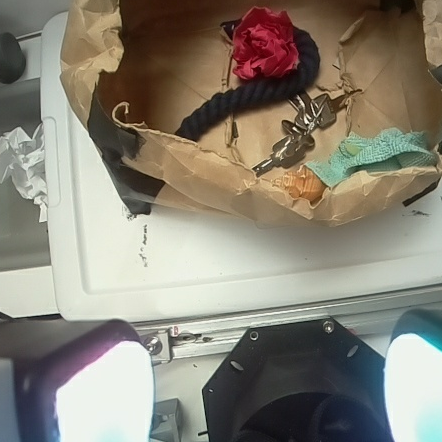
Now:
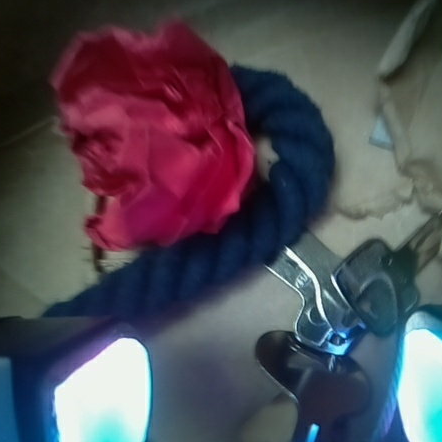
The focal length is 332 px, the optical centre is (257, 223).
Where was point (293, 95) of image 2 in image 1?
[310, 41]
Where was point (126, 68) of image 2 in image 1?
[265, 20]
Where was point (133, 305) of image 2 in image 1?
[248, 95]
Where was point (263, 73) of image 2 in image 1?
[302, 31]
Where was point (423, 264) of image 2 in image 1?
[340, 108]
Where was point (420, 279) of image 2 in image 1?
[338, 114]
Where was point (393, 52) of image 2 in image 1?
[345, 34]
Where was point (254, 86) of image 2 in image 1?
[297, 34]
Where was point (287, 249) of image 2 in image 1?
[297, 95]
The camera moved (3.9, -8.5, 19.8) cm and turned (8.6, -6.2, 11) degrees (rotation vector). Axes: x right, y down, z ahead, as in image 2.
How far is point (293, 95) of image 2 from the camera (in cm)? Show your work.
In image 1: (310, 41)
Lens distortion: too large to triangulate
Estimated depth ≈ 9.3 cm
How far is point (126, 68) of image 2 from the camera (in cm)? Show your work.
In image 1: (265, 20)
Lens distortion: too large to triangulate
Estimated depth ≈ 7.7 cm
